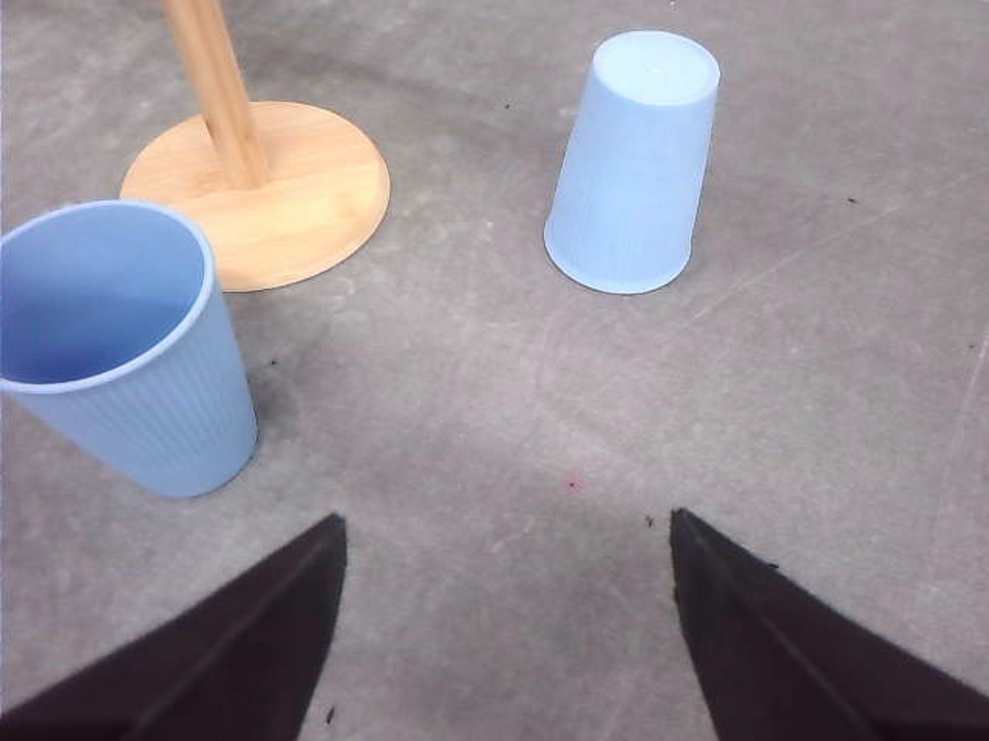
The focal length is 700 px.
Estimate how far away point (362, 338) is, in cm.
35.5
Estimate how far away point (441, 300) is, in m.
0.370
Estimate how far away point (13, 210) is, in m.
0.399
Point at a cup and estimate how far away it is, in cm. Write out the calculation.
Position in the image: (118, 346)
Opposite edges: (78, 205), (149, 490)
Apparent size = sqrt((149 - 78)^2 + (490 - 205)^2) = 294 px
Physical size ≈ 11.3 cm
Depth = focal length * physical size / apparent size = 700 * 11.3 / 294 = 26.9 cm
